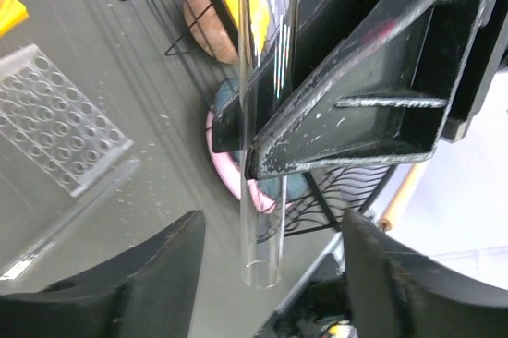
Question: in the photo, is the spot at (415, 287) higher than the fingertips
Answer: No.

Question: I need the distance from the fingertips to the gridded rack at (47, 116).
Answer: About 30.7 cm straight-line.

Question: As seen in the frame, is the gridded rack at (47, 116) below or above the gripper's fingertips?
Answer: In the frame, the gridded rack at (47, 116) is above the gripper's fingertips.

